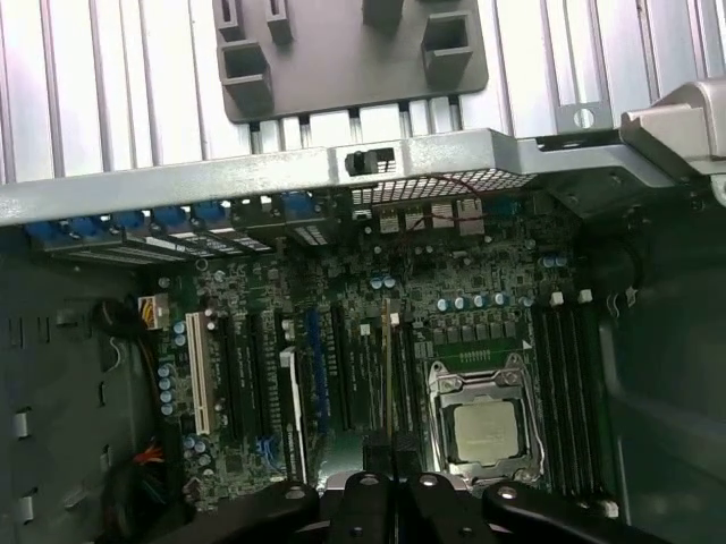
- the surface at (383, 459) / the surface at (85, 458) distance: 20.3 cm
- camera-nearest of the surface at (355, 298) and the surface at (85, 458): the surface at (85, 458)
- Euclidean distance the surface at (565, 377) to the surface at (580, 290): 6.4 cm
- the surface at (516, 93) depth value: 35.3 cm
